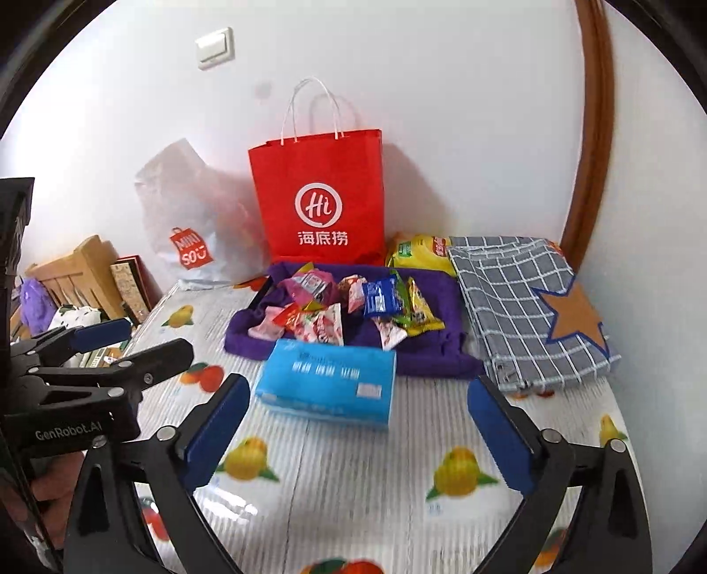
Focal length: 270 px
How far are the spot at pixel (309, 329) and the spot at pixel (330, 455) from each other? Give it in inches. Approximately 7.2 in
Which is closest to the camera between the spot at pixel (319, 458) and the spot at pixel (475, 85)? The spot at pixel (319, 458)
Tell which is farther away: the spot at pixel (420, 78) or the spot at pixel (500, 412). The spot at pixel (420, 78)
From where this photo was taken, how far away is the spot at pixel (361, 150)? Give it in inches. Approximately 14.7 in
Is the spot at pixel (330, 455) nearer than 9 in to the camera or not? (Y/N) N
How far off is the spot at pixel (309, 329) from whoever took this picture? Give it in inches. Approximately 15.4 in
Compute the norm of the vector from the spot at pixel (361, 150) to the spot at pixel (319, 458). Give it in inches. Approximately 16.8 in
